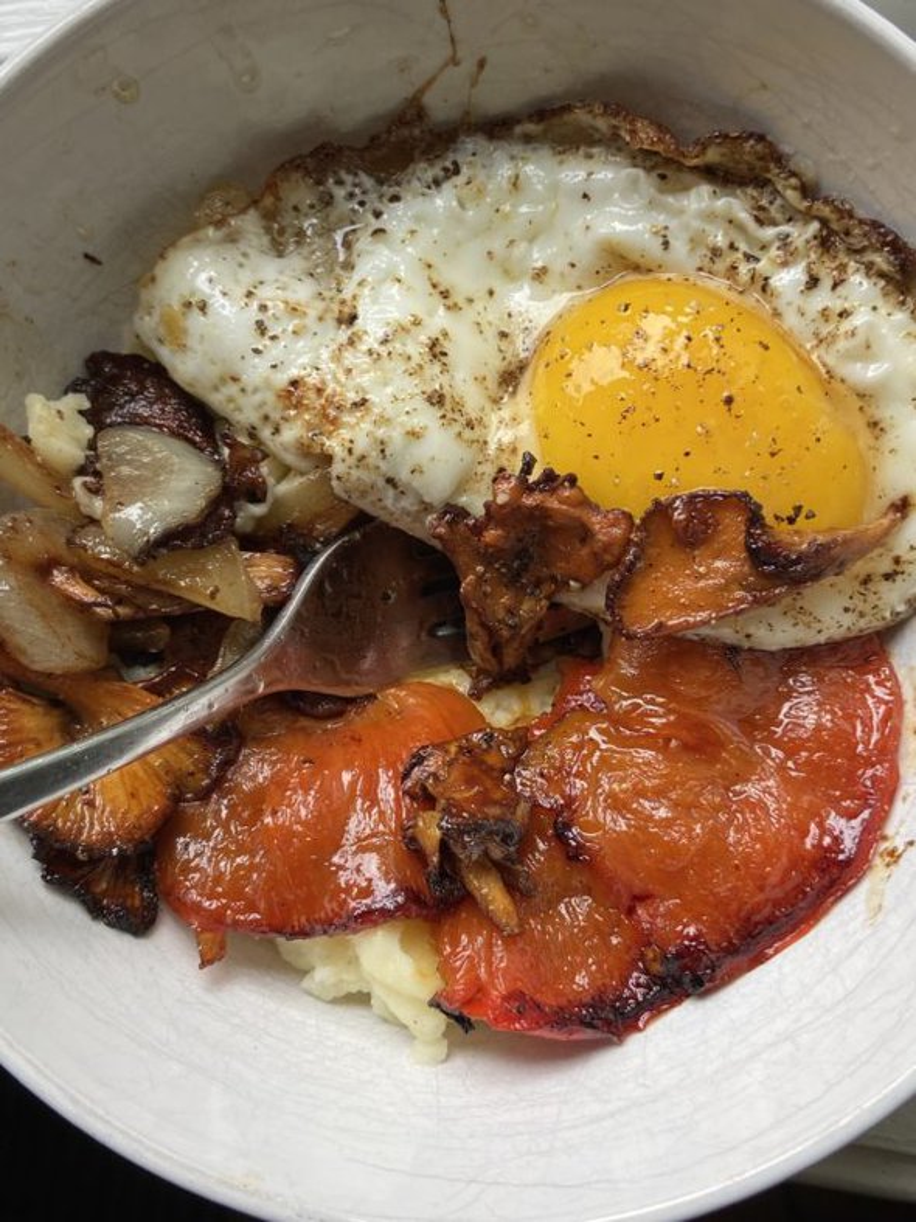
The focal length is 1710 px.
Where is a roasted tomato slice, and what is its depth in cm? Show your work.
Position in the image: (680, 829)
Endpoints: (457, 1016), (882, 649)
Span in pixels = sqrt((882 - 457)^2 + (1016 - 649)^2) = 562 px
Actual span ≈ 7.0 cm
Depth = focal length * actual span / span in pixels = 1710 * 7.0 / 562 = 21.3 cm
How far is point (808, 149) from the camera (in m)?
0.209
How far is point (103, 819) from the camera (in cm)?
21.2
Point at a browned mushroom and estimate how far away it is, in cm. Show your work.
Position in the image: (722, 561)
Endpoints: (610, 586), (899, 520)
Span in pixels = sqrt((899 - 610)^2 + (586 - 520)^2) = 296 px
Actual span ≈ 3.6 cm
Depth = focal length * actual span / span in pixels = 1710 * 3.6 / 296 = 20.8 cm
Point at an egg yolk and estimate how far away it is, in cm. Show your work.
Position in the image: (694, 406)
Endpoints: (539, 350), (865, 465)
Span in pixels = sqrt((865 - 539)^2 + (465 - 350)^2) = 346 px
Actual span ≈ 4.2 cm
Depth = focal length * actual span / span in pixels = 1710 * 4.2 / 346 = 20.8 cm
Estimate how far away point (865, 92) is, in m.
0.201
